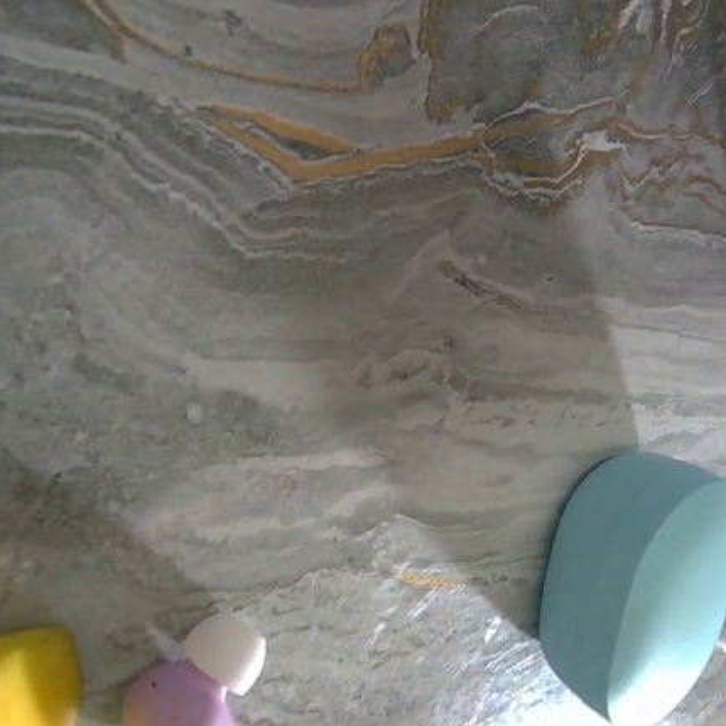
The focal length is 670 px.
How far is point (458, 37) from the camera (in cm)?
9.7
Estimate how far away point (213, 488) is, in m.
0.098
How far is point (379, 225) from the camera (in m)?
0.100
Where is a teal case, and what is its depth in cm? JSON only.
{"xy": [652, 530], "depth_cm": 12.4}
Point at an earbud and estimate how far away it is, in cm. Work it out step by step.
Pixel: (179, 725)
Edge pixels: (130, 688), (229, 714)
Apparent size = sqrt((229 - 130)^2 + (714 - 688)^2) = 102 px
Physical size ≈ 1.5 cm
Depth = focal length * physical size / apparent size = 670 * 1.5 / 102 = 9.9 cm
